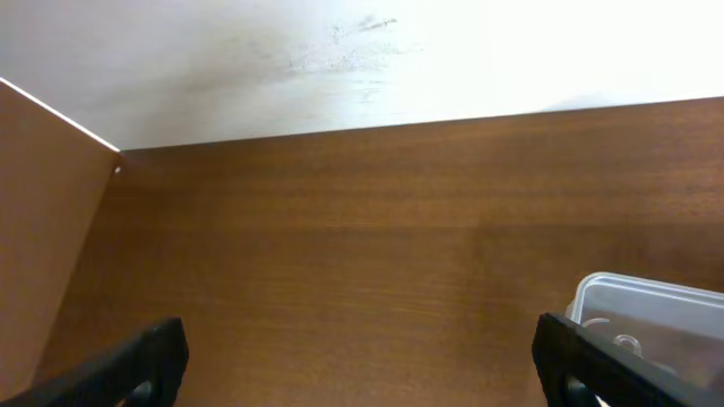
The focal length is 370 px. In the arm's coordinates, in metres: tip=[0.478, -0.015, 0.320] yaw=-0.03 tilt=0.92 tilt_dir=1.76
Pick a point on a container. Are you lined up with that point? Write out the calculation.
Container: pixel (657, 317)
Going straight down, the gripper lands at: (448, 365)
Offset right in the image ≈ 0.190 m
Offset up in the image ≈ 0.039 m
Image right, in the arm's axes = (cos(yaw), sin(yaw)) = (cos(-0.03), sin(-0.03)) = (1.000, -0.030)
Image up, in the arm's axes = (-sin(yaw), cos(yaw)) = (0.030, 1.000)
Move = offset right × image right + offset up × image up = 0.190 × (1.000, -0.030) + 0.039 × (0.030, 1.000) = (0.191, 0.033) m
Goal = tip + move = (0.478, -0.015) + (0.191, 0.033) = (0.669, 0.018) m
Distance to move = √(0.191² + 0.033²) = 0.194 m
Lined up (within 0.02 m)? 0.194 ≥ 0.02, so no
